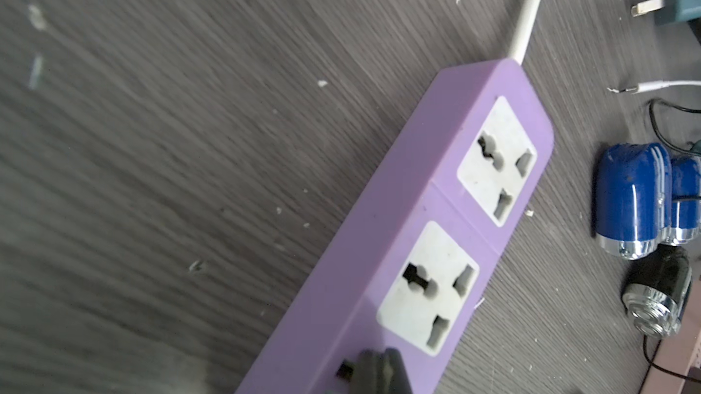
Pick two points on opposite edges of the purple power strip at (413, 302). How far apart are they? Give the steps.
Actual span ≈ 5.1 cm
Opposite edges: (327, 248), (463, 333)
Apparent span = √((463 - 327)² + (333 - 248)²) = 160 px
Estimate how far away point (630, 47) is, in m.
0.230
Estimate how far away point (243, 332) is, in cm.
10.3
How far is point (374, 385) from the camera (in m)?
0.078
